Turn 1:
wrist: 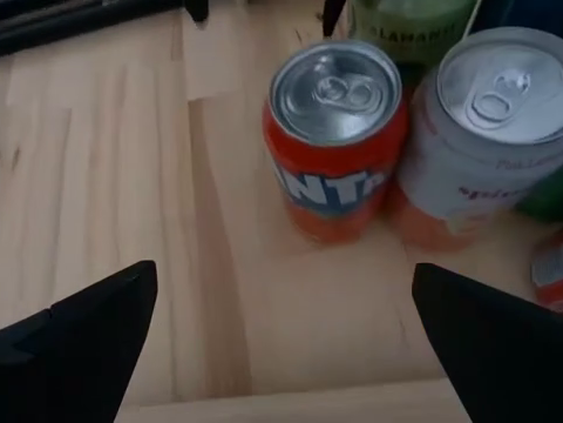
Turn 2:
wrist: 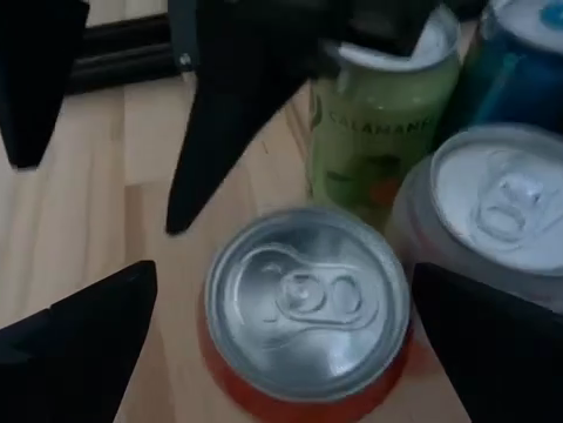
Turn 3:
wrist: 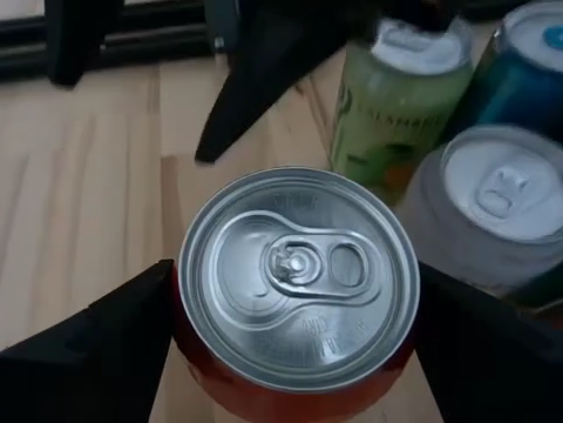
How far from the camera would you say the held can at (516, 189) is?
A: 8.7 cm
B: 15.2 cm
B
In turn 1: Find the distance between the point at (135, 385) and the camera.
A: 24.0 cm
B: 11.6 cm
A
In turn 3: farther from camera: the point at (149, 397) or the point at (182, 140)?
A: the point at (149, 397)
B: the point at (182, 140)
B
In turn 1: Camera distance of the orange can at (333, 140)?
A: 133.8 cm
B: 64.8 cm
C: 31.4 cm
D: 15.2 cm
D
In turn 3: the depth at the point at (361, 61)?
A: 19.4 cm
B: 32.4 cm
A
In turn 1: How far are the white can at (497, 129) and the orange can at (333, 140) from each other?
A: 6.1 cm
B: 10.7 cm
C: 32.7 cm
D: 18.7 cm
A
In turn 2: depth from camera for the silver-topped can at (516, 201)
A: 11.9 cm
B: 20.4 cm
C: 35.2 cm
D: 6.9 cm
A
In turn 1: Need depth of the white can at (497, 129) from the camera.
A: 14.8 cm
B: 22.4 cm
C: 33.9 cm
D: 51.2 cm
A
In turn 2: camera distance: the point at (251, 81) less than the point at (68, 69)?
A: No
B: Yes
B
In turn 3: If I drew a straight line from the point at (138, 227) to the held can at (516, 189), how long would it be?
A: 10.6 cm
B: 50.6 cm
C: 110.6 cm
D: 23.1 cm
D
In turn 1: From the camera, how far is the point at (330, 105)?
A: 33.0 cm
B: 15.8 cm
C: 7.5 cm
B
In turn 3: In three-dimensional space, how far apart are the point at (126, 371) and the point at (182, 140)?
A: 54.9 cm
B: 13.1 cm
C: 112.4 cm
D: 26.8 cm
D
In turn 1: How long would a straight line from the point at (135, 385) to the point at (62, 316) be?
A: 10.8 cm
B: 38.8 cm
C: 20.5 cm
C
